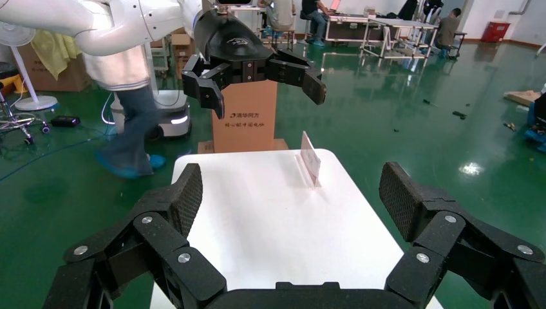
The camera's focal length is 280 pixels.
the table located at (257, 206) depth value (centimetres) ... 76
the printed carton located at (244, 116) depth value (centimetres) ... 176
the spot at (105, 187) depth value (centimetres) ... 181
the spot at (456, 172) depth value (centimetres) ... 207
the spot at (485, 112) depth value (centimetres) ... 292
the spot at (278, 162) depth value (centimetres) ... 93
